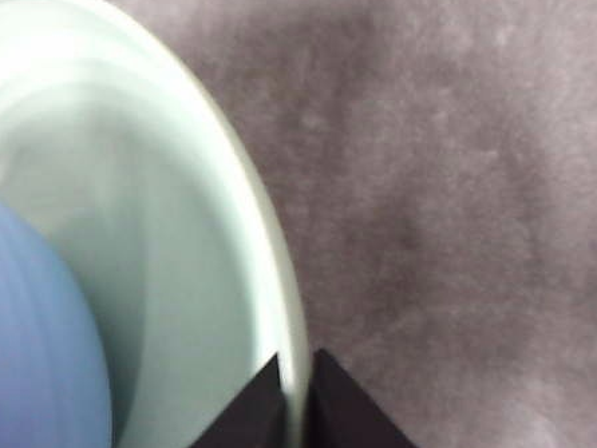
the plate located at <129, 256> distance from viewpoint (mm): 152
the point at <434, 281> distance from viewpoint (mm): 181
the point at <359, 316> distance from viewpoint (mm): 191
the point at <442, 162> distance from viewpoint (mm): 188
